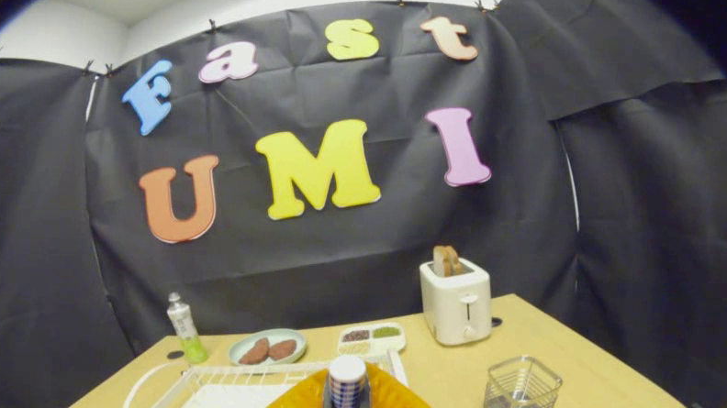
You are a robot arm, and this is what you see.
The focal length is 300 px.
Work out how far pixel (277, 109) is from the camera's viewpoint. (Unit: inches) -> About 36.2 inches.
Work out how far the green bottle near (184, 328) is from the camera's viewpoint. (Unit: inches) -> About 21.6 inches.
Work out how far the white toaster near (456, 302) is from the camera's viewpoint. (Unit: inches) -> About 21.3 inches.
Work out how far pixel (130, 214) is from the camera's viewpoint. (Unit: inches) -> About 32.1 inches.
